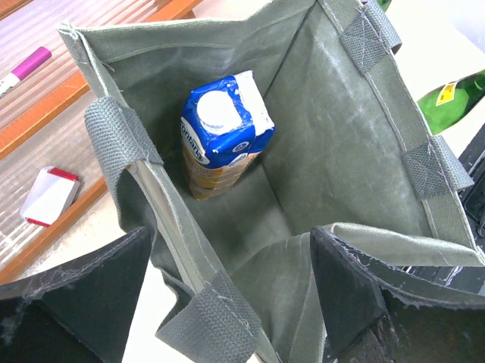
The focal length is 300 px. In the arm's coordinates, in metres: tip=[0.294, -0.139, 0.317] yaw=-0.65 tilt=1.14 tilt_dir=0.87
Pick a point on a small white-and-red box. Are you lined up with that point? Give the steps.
Small white-and-red box: pixel (51, 196)
Spot straight below the gripper: (212, 262)
Offset right in the picture ≈ -0.223 m
Offset up in the picture ≈ 0.084 m
Picture right, in the arm's axes = (cos(yaw), sin(yaw)) = (cos(-0.65), sin(-0.65)) = (0.796, -0.605)
Picture up, in the arm's axes = (-sin(yaw), cos(yaw)) = (0.605, 0.796)
Move = offset right × picture right + offset up × picture up = -0.223 × (0.796, -0.605) + 0.084 × (0.605, 0.796) = (-0.127, 0.202) m
Target = tip + move = (0.294, -0.139) + (-0.127, 0.202) = (0.167, 0.063) m
Distance to move = √((-0.127)² + 0.202²) = 0.239 m
Lined up (within 0.02 m)? 0.239 ≥ 0.02, so no
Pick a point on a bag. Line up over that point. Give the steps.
Bag: pixel (352, 164)
Spot straight below the gripper: (212, 262)
Offset right in the picture ≈ 0.124 m
Offset up in the picture ≈ 0.082 m
Picture right, in the arm's axes = (cos(yaw), sin(yaw)) = (cos(-0.65), sin(-0.65)) = (0.796, -0.605)
Picture up, in the arm's axes = (-sin(yaw), cos(yaw)) = (0.605, 0.796)
Move = offset right × picture right + offset up × picture up = 0.124 × (0.796, -0.605) + 0.082 × (0.605, 0.796) = (0.148, -0.010) m
Target = tip + move = (0.294, -0.139) + (0.148, -0.010) = (0.442, -0.149) m
Distance to move = √(0.148² + (-0.010)²) = 0.148 m
Lined up before the move (within 0.02 m)? 0.148 ≥ 0.02, so no
